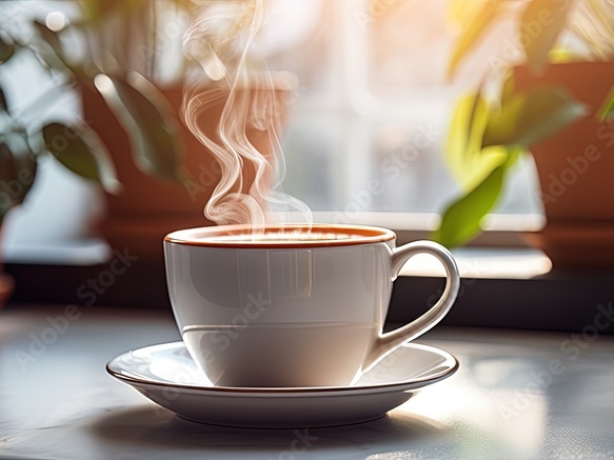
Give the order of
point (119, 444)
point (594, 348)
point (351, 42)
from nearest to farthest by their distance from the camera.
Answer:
point (119, 444) → point (594, 348) → point (351, 42)

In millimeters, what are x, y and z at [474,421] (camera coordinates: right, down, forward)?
(99, 113, 619)

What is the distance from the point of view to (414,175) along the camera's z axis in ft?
7.63

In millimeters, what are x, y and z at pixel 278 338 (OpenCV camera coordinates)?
(-16, 60, 584)

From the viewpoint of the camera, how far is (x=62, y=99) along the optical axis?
143 centimetres

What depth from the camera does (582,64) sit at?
3.06ft

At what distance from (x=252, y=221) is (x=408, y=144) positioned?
130cm

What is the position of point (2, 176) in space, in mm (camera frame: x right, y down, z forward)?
(-280, -49, 966)

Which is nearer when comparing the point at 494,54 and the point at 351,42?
the point at 494,54

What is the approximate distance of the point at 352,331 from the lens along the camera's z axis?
1.96 ft

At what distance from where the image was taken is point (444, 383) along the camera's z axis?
2.41 ft

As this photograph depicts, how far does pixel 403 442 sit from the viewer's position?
0.57m

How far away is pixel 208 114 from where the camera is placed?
3.48ft

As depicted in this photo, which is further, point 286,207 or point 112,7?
point 286,207

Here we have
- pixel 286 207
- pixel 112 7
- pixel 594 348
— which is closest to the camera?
pixel 594 348

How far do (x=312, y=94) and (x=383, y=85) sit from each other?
186 mm

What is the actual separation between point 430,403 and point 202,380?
0.14 meters

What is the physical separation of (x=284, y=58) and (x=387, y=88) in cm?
23

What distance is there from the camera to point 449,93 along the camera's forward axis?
2.15 metres

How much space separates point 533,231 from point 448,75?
0.17m

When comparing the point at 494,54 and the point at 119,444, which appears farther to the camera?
the point at 494,54

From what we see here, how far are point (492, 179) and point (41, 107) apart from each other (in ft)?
2.18

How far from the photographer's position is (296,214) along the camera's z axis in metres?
1.45
